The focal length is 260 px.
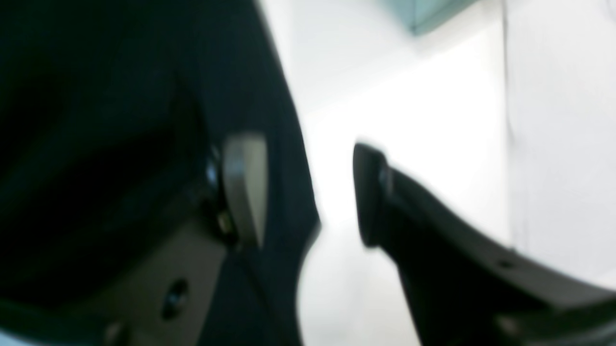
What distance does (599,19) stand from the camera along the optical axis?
1.268 feet

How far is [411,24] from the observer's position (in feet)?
0.841

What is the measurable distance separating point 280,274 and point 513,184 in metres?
0.291

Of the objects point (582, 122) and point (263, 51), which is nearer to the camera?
point (263, 51)

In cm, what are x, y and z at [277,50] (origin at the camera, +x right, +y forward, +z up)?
(-2.4, 20.4, 9.5)

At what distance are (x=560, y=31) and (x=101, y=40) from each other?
51.2 centimetres

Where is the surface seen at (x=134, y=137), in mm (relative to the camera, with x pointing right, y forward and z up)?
(-102, 155, 21)

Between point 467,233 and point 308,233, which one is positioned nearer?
point 467,233

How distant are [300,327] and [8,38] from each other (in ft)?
0.844

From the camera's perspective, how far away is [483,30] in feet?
0.962

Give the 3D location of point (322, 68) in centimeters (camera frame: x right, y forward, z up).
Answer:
(1.2, 22.1, 8.7)

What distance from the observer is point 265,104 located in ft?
0.594

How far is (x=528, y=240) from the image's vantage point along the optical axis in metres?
0.314

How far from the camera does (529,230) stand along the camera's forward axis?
31.5cm

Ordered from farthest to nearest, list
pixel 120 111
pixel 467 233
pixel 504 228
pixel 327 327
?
pixel 504 228, pixel 327 327, pixel 120 111, pixel 467 233

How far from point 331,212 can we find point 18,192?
0.194 meters

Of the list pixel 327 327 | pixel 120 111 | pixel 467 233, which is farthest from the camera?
pixel 327 327

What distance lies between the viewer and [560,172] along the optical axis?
0.340 meters

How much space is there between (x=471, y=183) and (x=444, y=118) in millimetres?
76

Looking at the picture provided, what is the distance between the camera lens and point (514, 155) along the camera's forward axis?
30.8 cm

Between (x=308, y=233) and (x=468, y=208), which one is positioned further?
(x=468, y=208)

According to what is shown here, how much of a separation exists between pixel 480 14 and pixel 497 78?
7.3 centimetres

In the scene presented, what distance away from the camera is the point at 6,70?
135 mm
